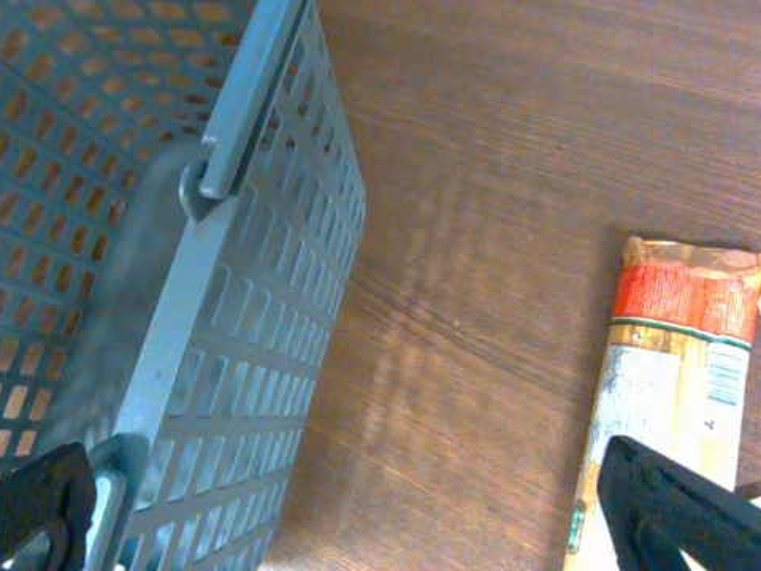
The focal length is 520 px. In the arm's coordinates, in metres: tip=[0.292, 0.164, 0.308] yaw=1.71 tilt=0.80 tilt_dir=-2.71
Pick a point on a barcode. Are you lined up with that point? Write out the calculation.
Barcode: pixel (726, 359)
Going straight down, the gripper lands at: (465, 454)
Offset right in the image ≈ 0.171 m
Offset up in the image ≈ 0.061 m
Image right, in the arm's axes = (cos(yaw), sin(yaw)) = (cos(1.71), sin(1.71)) = (-0.139, 0.990)
Image up, in the arm's axes = (-sin(yaw), cos(yaw)) = (-0.990, -0.139)
Move = offset right × image right + offset up × image up = 0.171 × (-0.139, 0.990) + 0.061 × (-0.990, -0.139) = (-0.084, 0.161) m
New position = tip + move = (0.292, 0.164) + (-0.084, 0.161) = (0.208, 0.325) m
Length of the move = √((-0.084)² + 0.161²) = 0.182 m
Lined up (within 0.02 m)? 0.182 ≥ 0.02, so no
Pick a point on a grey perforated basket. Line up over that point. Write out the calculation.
Grey perforated basket: pixel (65, 316)
Going straight down, the gripper lands at: (465, 454)
Offset right in the image ≈ -0.334 m
Offset up in the image ≈ 0.109 m
Image right, in the arm's axes = (cos(yaw), sin(yaw)) = (cos(1.71), sin(1.71)) = (-0.139, 0.990)
Image up, in the arm's axes = (-sin(yaw), cos(yaw)) = (-0.990, -0.139)
Move = offset right × image right + offset up × image up = -0.334 × (-0.139, 0.990) + 0.109 × (-0.990, -0.139) = (-0.061, -0.346) m
New position = tip + move = (0.292, 0.164) + (-0.061, -0.346) = (0.231, -0.182) m
Length of the move = √((-0.061)² + (-0.346)²) = 0.351 m
Lined up to begin with (within 0.02 m)? 0.351 ≥ 0.02, so no
